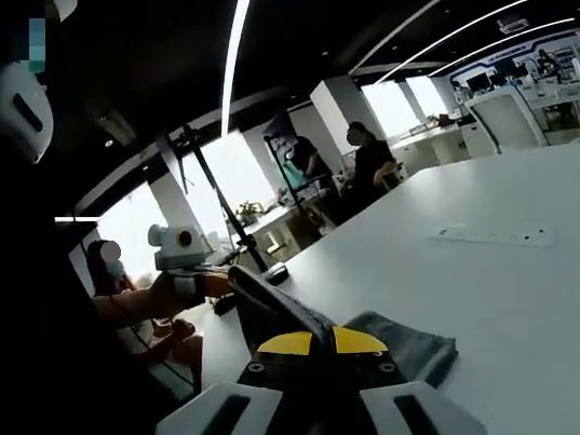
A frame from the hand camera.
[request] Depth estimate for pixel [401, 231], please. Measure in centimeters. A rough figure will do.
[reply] 54 cm
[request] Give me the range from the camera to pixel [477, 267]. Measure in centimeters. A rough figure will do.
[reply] 26 cm
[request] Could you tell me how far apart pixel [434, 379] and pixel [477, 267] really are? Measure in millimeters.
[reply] 202 mm
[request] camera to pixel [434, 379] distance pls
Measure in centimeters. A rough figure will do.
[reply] 15 cm
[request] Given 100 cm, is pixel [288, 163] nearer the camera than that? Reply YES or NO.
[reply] NO
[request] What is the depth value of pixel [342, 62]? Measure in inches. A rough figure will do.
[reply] 145 in
